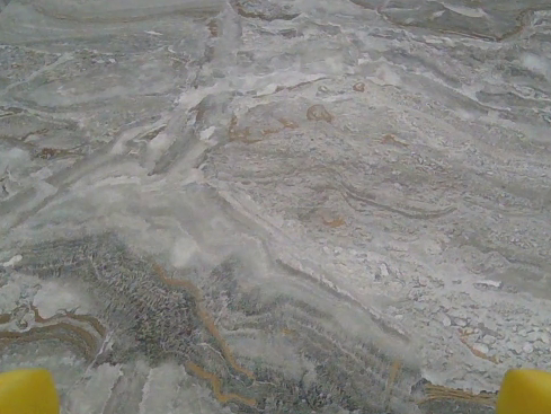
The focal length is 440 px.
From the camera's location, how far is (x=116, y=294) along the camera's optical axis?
6.80 inches

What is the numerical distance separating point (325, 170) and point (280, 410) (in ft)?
0.371

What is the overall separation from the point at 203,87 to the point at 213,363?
6.52 inches

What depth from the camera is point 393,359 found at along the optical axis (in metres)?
0.154

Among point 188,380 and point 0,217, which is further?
point 0,217

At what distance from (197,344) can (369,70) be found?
7.52 inches

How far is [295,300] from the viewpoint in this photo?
0.170 meters

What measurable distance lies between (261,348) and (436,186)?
11.2cm

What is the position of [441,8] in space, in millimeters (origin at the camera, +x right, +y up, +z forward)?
(116, 138, 316)

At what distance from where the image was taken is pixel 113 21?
1.028ft

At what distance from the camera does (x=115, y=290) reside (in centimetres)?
17.4

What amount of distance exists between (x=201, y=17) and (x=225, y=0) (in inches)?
1.13

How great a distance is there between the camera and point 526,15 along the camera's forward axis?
30.9 centimetres

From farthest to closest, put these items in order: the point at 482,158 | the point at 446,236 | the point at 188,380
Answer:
the point at 482,158 → the point at 446,236 → the point at 188,380

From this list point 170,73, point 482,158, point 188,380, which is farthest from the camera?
point 170,73

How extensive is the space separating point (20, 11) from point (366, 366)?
1.123 feet

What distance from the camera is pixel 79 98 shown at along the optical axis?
0.256 m

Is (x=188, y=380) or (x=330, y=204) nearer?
(x=188, y=380)

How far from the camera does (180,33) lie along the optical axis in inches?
11.86

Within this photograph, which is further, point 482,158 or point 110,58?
point 110,58

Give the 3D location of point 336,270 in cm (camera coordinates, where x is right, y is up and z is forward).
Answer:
(2.5, -2.6, 17.9)

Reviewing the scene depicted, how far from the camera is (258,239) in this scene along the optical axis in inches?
7.45

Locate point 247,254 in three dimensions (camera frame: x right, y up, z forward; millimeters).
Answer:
(-12, -20, 184)
